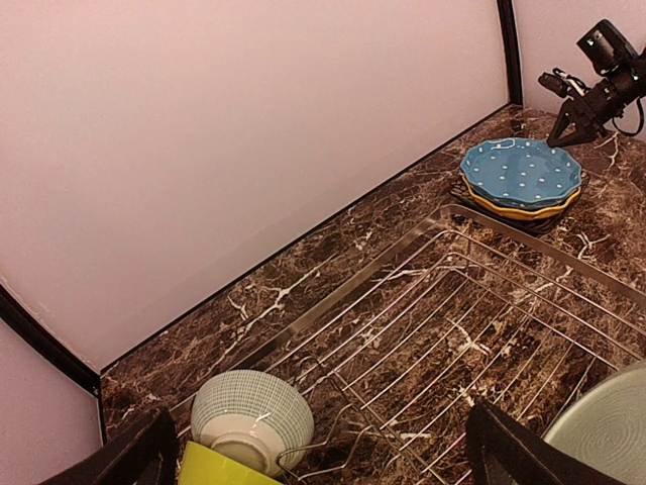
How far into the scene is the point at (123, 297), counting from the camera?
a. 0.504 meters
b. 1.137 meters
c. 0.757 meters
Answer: a
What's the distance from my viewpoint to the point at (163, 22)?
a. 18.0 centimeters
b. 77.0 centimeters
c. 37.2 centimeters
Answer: c
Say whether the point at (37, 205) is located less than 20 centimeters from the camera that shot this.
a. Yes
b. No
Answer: b
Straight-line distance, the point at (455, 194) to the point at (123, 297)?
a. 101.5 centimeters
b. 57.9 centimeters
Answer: b
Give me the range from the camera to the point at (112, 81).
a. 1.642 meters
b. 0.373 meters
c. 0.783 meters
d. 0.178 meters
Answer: b
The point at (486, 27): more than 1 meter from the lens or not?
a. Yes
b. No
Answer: b
